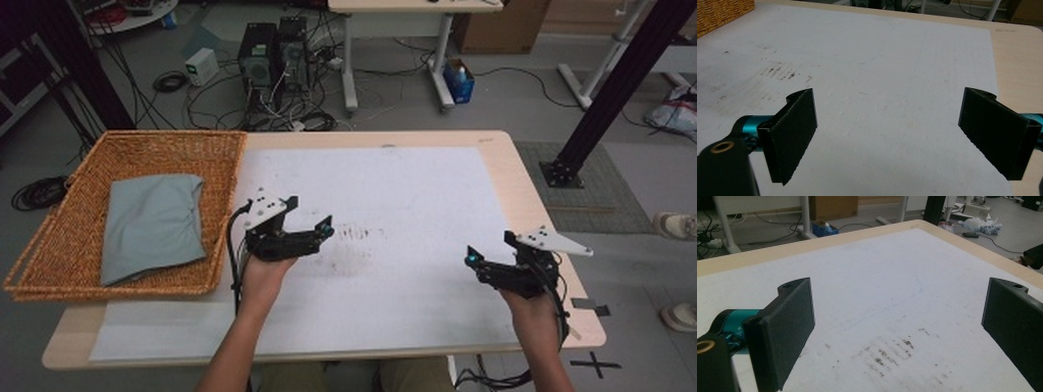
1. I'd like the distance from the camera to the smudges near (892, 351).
about 10.2 in
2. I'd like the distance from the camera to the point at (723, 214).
about 57.4 in
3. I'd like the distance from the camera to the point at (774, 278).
about 13.8 in
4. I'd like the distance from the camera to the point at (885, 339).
about 10.8 in
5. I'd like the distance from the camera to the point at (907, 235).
about 21.4 in
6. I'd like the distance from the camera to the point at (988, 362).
about 10.2 in
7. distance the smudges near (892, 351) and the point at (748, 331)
about 8.3 in
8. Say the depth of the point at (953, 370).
about 9.7 in
